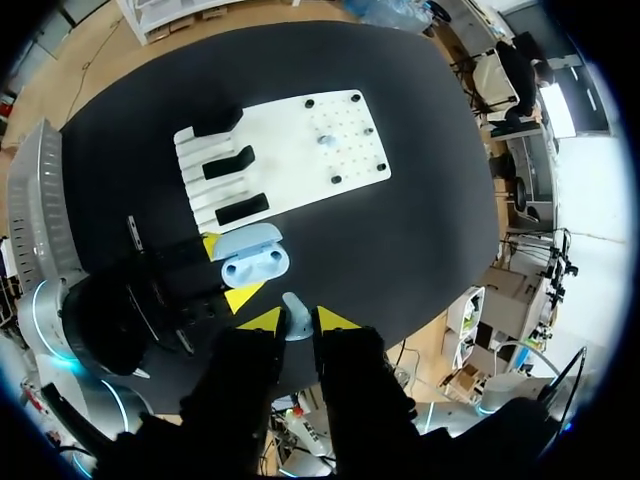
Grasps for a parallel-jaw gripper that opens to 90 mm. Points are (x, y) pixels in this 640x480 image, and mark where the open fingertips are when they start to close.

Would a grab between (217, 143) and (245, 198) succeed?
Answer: No

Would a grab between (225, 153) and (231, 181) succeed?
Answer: Yes

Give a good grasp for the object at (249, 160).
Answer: [[225, 151], [234, 181]]

